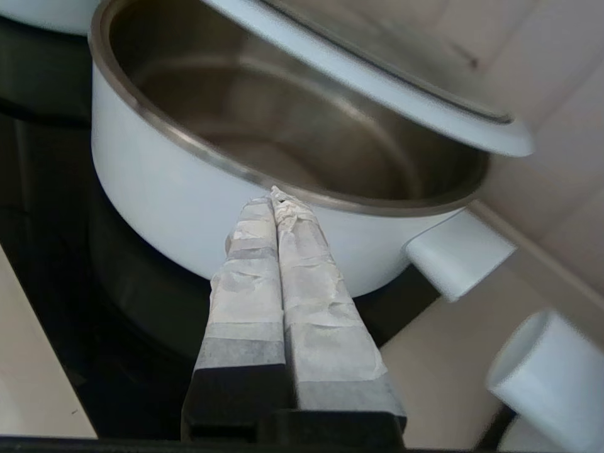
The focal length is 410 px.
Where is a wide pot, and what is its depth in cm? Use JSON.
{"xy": [224, 121], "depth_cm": 42.1}
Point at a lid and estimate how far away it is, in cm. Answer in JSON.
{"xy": [380, 38], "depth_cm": 40.0}
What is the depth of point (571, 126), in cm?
37.1
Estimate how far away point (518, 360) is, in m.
0.209
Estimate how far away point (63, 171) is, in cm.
32.5
